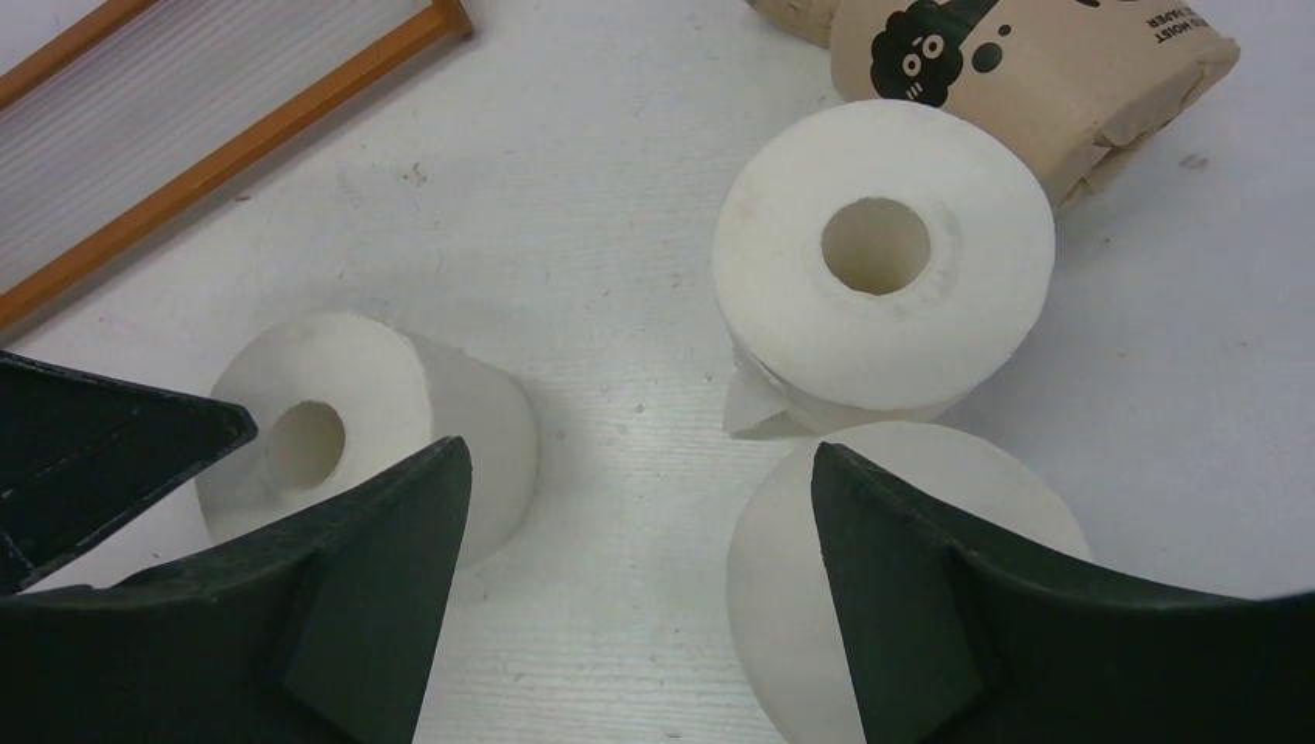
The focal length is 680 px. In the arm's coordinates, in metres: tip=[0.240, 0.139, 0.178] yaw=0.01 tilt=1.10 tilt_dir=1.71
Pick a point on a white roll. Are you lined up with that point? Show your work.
White roll: pixel (883, 244)
Spot straight below the gripper: (736, 488)
Offset right in the picture ≈ 0.065 m
Offset up in the picture ≈ 0.080 m
Picture right, in the arm's axes = (cos(yaw), sin(yaw)) = (cos(0.01), sin(0.01)) = (1.000, 0.010)
Picture up, in the arm's axes = (-sin(yaw), cos(yaw)) = (-0.010, 1.000)
Move = offset right × picture right + offset up × picture up = 0.065 × (1.000, 0.010) + 0.080 × (-0.010, 1.000) = (0.064, 0.081) m
New position = tip + move = (0.240, 0.139) + (0.064, 0.081) = (0.304, 0.220) m
Distance to move = √(0.064² + 0.081²) = 0.103 m
Lined up (within 0.02 m)? 0.103 ≥ 0.02, so no
